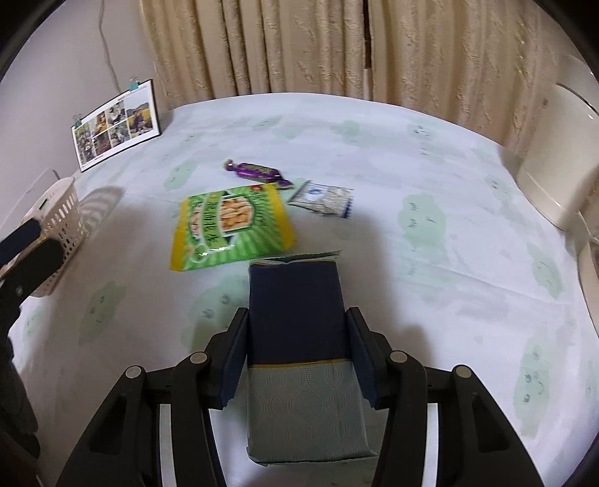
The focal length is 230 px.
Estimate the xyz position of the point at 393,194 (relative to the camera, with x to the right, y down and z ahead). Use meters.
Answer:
(0.087, -0.054, 0.192)

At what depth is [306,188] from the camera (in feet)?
0.599

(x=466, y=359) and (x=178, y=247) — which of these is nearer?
(x=466, y=359)

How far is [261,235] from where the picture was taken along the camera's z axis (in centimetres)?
16.0

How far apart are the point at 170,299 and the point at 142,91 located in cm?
49.7

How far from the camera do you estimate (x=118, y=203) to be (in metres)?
0.232

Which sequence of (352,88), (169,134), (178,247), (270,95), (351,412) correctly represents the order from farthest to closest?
(352,88), (169,134), (270,95), (178,247), (351,412)

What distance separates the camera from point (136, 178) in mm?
270

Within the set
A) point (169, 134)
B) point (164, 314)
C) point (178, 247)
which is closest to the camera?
point (164, 314)

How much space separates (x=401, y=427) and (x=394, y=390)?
0.062 ft

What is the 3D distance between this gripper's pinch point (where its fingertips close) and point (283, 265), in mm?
32

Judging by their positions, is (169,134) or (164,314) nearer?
(164,314)

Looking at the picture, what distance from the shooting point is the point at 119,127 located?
352 mm

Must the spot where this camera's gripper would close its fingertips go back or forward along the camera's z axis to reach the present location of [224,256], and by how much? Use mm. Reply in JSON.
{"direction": "forward", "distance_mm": 22}

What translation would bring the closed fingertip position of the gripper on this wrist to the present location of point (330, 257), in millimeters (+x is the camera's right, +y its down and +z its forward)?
(18, -34, 7)

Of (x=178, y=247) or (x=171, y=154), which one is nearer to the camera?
(x=178, y=247)

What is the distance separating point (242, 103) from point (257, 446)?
0.484 metres

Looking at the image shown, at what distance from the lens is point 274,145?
0.882 feet

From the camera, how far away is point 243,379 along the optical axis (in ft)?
0.349

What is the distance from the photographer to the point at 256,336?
10.3 centimetres

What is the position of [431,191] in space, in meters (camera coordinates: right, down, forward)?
(0.131, -0.061, 0.193)

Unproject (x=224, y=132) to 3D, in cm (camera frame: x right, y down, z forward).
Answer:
(-12.0, -20.0, 32.5)

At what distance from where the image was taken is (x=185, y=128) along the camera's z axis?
378 millimetres

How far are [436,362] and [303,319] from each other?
8.1 cm

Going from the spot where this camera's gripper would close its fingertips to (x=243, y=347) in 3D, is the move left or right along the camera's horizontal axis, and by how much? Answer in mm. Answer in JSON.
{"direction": "left", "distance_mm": 26}

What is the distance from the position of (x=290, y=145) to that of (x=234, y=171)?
8.3 cm

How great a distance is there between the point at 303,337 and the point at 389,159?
0.729ft
